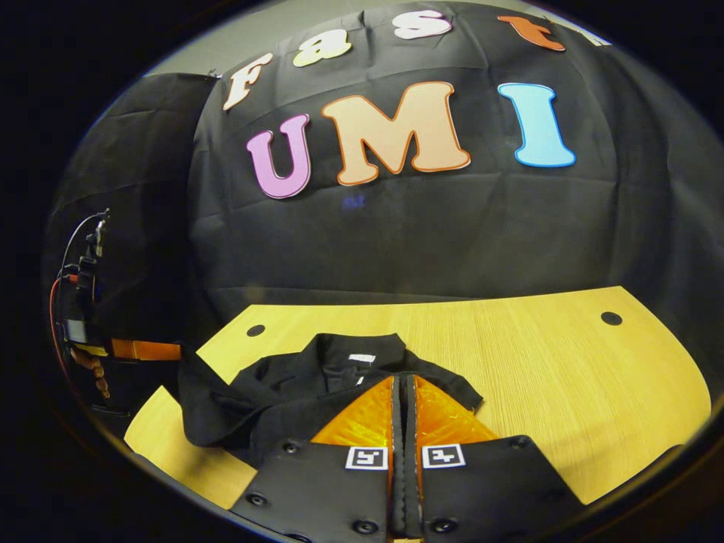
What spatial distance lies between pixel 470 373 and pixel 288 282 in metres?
0.722

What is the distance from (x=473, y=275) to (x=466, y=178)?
0.296 meters

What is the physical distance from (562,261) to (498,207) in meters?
0.241

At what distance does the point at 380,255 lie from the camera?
2.335ft

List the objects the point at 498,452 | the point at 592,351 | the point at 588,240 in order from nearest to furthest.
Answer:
the point at 498,452 → the point at 592,351 → the point at 588,240

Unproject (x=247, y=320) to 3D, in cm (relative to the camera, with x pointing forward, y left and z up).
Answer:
(65.8, 33.8, -15.2)

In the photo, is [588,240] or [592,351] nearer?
[592,351]

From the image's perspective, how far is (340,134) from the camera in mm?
615

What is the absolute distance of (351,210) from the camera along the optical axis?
0.696 metres

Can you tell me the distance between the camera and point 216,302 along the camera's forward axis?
1.100m

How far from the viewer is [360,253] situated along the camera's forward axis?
0.735 metres

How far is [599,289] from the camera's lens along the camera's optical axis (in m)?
0.433

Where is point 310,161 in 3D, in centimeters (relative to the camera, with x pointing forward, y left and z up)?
(68.0, 16.6, 38.3)

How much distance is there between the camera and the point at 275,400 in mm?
329

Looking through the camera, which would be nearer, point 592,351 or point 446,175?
point 592,351

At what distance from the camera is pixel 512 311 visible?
0.457 metres

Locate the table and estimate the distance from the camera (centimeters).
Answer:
(560,362), 27.7 centimeters

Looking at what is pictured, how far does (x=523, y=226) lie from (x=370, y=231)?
41.4cm
